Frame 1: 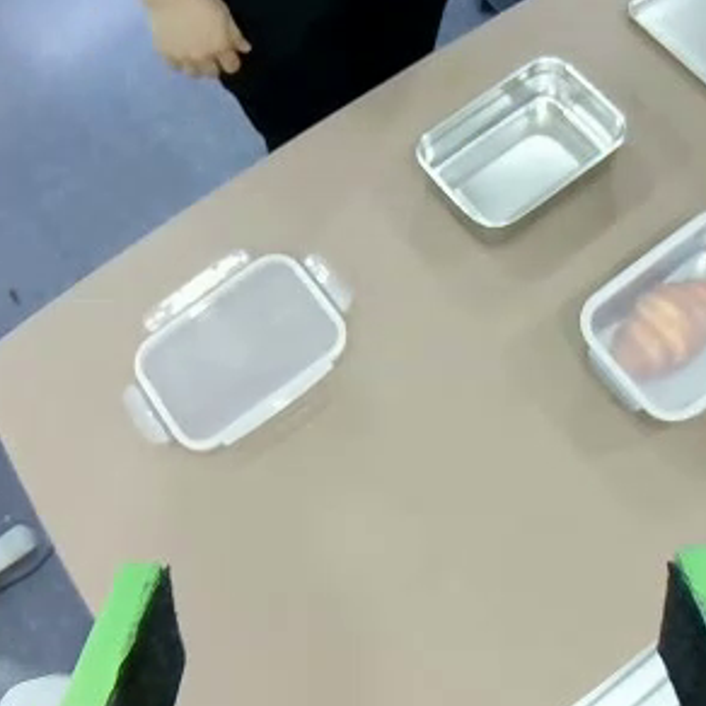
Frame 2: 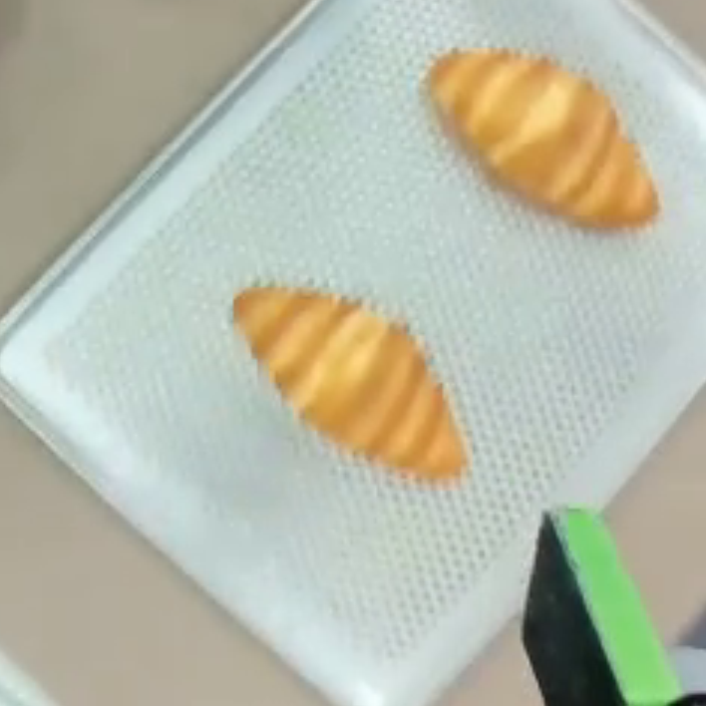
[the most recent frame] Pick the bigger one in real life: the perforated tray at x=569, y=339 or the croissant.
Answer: perforated tray
